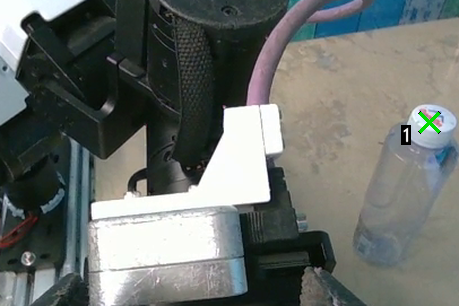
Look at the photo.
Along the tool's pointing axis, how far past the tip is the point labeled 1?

23.0 cm ahead.

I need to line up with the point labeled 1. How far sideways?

17.3 cm to the right to line up with the point labeled 1.

